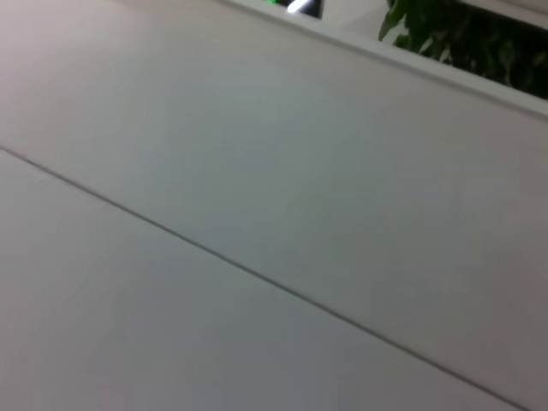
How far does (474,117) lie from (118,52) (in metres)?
0.49

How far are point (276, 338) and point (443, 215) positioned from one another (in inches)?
9.36

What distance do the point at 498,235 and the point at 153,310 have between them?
1.230ft

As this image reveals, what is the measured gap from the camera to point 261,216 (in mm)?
570

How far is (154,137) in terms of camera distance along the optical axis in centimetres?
62.8

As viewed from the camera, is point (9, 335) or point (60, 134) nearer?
point (9, 335)

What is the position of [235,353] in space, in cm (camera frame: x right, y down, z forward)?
(-4.0, 13.5, 47.9)

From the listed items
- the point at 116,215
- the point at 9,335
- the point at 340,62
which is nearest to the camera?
the point at 9,335

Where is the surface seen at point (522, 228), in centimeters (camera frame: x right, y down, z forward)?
(27.2, 2.4, 58.5)

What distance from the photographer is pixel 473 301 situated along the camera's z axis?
0.52 m

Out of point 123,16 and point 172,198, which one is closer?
point 172,198

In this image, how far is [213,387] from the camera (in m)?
0.46

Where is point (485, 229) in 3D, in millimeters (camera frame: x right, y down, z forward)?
(227, 26, 576)

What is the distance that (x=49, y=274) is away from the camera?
1.689 feet

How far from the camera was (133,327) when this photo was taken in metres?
0.49

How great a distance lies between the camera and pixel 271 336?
49.1 cm

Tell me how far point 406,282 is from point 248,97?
0.32 metres

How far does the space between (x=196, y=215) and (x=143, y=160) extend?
0.10 meters

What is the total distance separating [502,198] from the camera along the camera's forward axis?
60.9 cm

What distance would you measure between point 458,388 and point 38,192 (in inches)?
18.78

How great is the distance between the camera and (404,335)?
1.621ft

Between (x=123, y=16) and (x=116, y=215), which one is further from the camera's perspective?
(x=123, y=16)

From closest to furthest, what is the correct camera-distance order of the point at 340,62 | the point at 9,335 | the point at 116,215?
the point at 9,335 → the point at 116,215 → the point at 340,62
